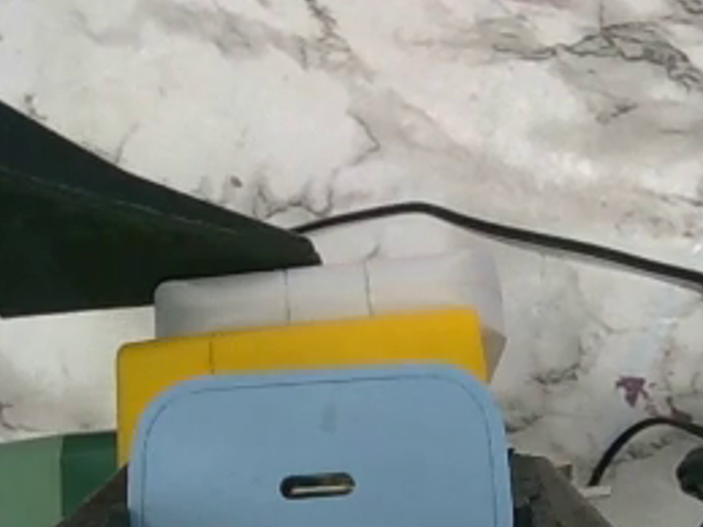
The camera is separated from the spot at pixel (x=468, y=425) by 0.117m.
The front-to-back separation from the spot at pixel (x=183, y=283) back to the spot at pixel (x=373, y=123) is 0.176m.
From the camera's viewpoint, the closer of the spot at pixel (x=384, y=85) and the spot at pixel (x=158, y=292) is the spot at pixel (x=158, y=292).
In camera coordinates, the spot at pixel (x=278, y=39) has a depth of 0.388m.
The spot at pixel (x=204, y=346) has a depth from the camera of 0.169m.
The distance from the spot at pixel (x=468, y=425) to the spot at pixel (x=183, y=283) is 0.088m.
